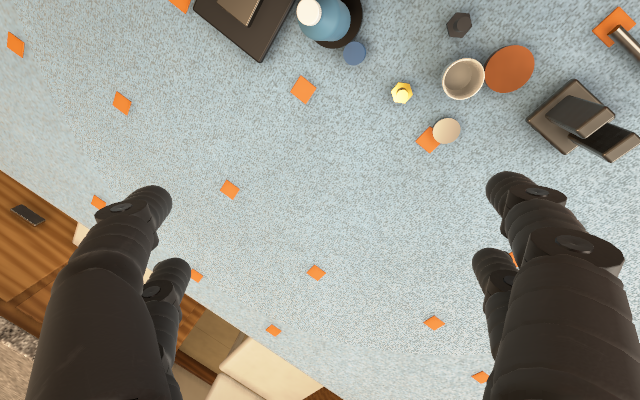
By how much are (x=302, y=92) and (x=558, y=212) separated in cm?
50.5

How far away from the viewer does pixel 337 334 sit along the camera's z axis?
81.7cm

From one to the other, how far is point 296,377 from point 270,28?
148.2 centimetres

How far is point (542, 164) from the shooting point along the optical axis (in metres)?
0.514

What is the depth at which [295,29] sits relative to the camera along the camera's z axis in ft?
1.642

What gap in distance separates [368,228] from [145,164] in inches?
20.81

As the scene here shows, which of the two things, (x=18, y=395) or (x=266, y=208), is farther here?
(x=18, y=395)

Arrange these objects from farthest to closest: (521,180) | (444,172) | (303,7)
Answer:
(444,172), (303,7), (521,180)

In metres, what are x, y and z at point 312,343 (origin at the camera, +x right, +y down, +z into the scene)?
(-0.021, 0.408, 0.857)

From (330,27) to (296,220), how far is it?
404mm

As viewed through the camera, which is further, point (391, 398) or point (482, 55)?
point (391, 398)

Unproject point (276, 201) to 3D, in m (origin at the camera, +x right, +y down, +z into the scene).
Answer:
(-0.096, 0.003, 0.664)

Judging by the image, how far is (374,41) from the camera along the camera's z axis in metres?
0.484

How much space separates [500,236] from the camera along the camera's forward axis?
0.589 metres

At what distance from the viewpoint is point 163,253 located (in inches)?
32.24

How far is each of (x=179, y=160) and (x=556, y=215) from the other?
70.3 cm

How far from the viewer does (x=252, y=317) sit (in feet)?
2.825

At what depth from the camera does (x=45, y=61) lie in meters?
0.628

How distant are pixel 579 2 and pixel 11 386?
75.70 inches

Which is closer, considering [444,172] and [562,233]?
[562,233]

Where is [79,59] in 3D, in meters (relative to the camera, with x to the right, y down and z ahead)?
(-0.487, -0.284, 0.610)

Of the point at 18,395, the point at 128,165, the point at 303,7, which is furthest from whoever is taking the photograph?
the point at 18,395

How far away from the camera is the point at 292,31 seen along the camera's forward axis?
50.3 cm
